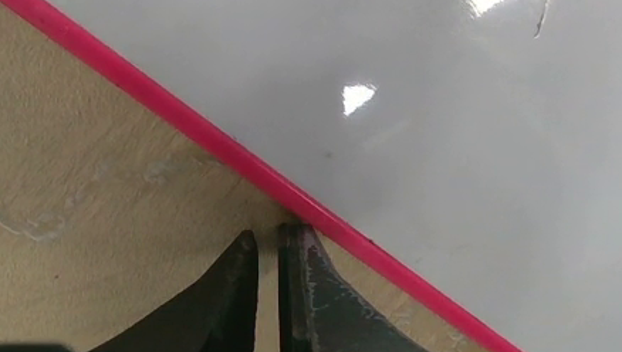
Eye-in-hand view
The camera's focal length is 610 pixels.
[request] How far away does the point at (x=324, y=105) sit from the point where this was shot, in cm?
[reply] It's 13.1 centimetres away.
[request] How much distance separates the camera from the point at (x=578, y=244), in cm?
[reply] Roughly 15.6 centimetres from the viewpoint.
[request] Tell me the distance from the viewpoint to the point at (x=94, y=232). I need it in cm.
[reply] Maybe 14.3 centimetres.
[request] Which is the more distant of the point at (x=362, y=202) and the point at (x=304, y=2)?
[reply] The point at (x=362, y=202).
